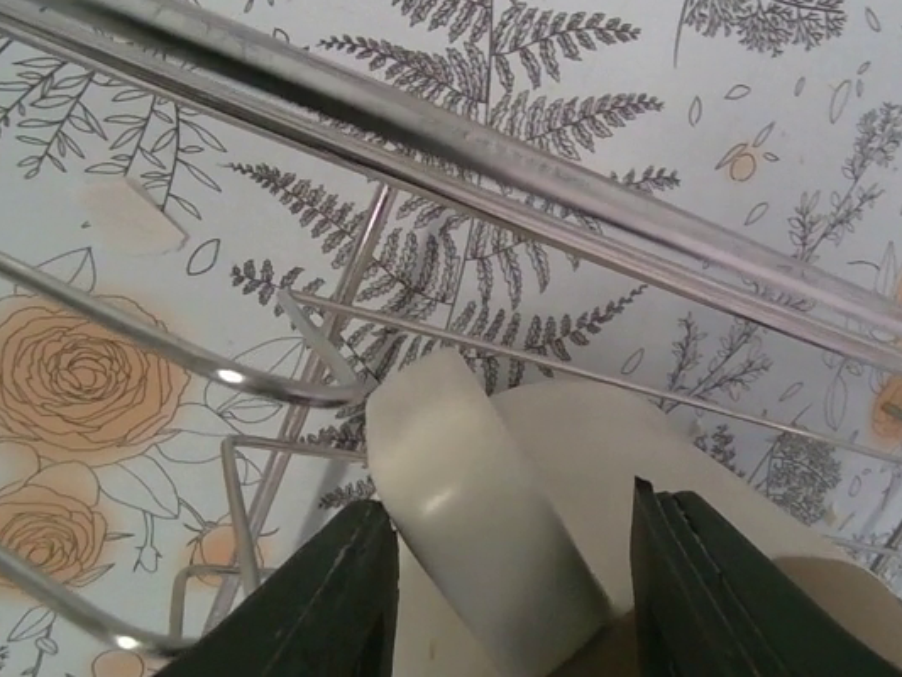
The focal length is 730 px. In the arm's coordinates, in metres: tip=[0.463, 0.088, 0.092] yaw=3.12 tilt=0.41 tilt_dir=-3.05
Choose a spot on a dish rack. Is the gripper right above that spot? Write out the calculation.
Dish rack: pixel (176, 63)
Where the gripper would land: (530, 535)
Gap right in the image ≈ -0.036 m
Gap up in the image ≈ 0.054 m
Image right, in the arm's axes = (cos(yaw), sin(yaw)) = (cos(3.12), sin(3.12)) = (-1.000, 0.022)
Image up, in the arm's axes = (-sin(yaw), cos(yaw)) = (-0.022, -1.000)
Move = gap right × image right + gap up × image up = -0.036 × (-1.000, 0.022) + 0.054 × (-0.022, -1.000) = (0.035, -0.055) m
New position = tip + move = (0.463, 0.088) + (0.035, -0.055) = (0.498, 0.033) m
Length of the move = √(0.035² + (-0.055)²) = 0.065 m
Lined up (within 0.02 m)? 0.065 ≥ 0.02, so no
